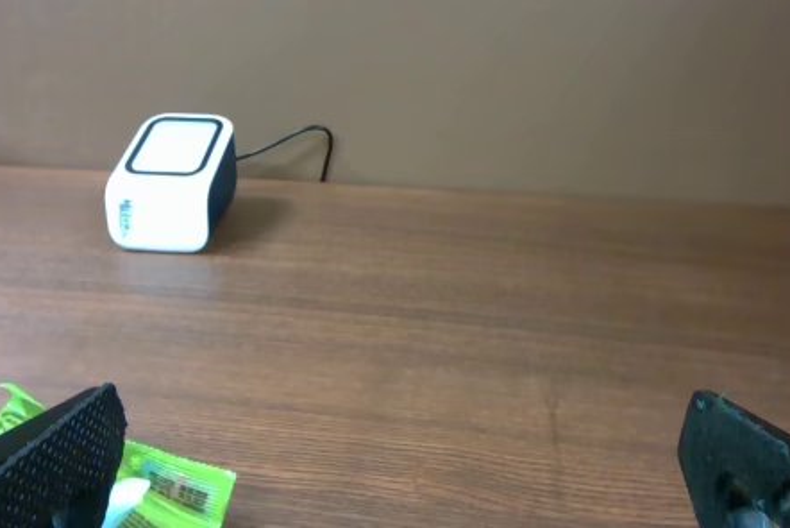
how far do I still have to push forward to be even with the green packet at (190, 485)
4.8 in

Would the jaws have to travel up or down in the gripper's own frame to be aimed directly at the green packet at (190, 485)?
down

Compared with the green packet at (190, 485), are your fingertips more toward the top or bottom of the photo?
top

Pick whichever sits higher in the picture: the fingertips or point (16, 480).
the fingertips

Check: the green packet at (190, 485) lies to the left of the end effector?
yes

